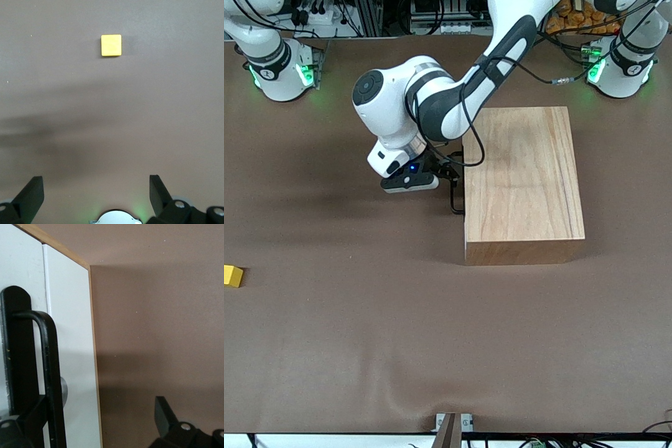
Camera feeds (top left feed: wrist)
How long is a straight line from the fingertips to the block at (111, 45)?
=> 369mm.
